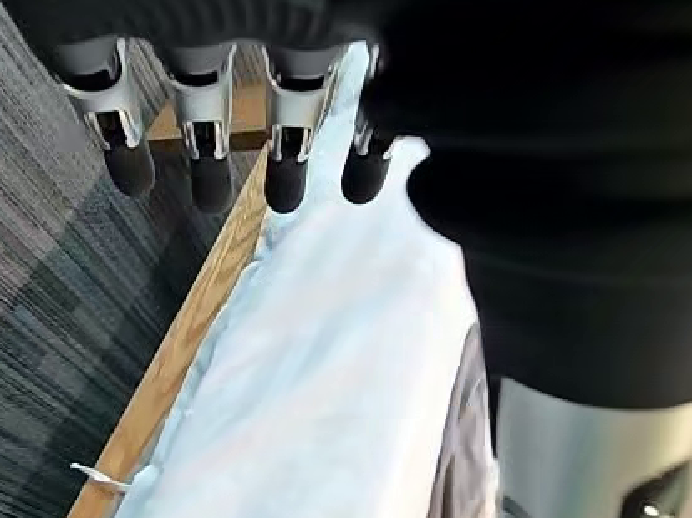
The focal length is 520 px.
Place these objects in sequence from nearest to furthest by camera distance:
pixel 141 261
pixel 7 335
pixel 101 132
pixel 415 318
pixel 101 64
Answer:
pixel 101 64, pixel 101 132, pixel 415 318, pixel 7 335, pixel 141 261

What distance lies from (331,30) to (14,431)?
2.231 feet

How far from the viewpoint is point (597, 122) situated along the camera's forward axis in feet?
0.18

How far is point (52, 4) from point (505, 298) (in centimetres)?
7.2

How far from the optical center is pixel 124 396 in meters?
0.74

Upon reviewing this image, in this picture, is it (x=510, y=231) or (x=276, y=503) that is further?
(x=276, y=503)

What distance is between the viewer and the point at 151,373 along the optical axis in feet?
1.52

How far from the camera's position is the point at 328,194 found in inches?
18.49

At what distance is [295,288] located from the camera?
1.371ft

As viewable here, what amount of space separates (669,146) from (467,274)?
0.094ft

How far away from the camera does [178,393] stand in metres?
0.42

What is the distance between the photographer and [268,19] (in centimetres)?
6.9

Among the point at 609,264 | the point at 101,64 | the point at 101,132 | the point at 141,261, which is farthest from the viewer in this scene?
the point at 141,261

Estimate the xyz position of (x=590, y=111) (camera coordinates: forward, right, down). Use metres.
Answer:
(0.056, 0.023, -0.014)

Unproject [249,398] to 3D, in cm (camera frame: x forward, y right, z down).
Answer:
(37.3, -7.1, 10.3)

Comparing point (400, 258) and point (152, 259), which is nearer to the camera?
point (400, 258)

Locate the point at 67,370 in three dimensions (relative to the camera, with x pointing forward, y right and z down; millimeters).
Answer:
(639, -364, 145)

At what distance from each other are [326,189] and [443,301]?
0.474 ft

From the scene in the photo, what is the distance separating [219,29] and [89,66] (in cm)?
4.4

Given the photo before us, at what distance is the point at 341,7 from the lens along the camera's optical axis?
0.06 metres

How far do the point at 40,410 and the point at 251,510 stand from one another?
423 millimetres

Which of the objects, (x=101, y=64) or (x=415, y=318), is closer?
(x=101, y=64)

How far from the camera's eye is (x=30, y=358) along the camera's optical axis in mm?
587
